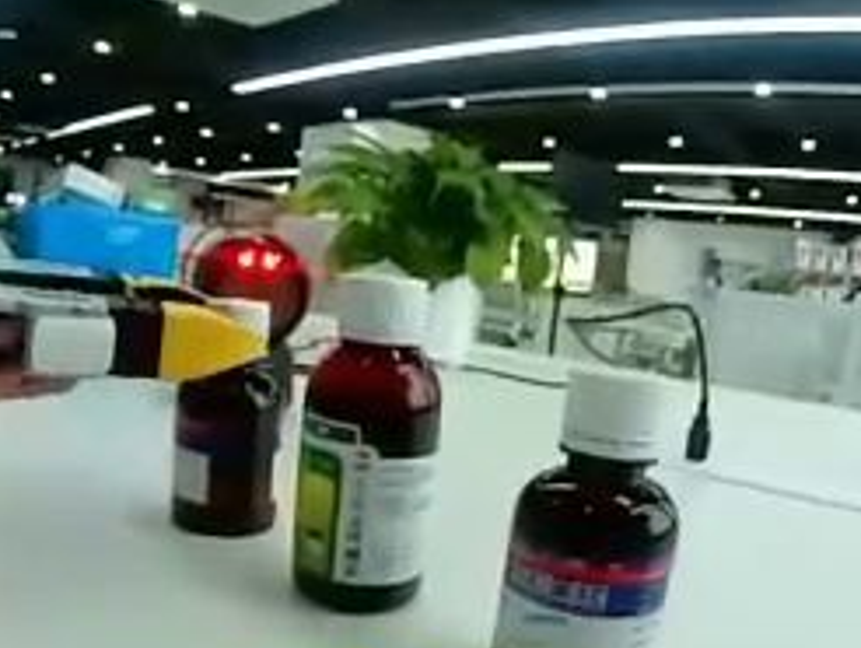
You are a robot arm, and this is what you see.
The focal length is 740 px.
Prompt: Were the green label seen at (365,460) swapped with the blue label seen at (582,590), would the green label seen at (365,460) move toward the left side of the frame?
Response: No

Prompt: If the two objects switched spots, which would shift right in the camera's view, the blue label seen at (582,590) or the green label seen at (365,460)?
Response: The green label

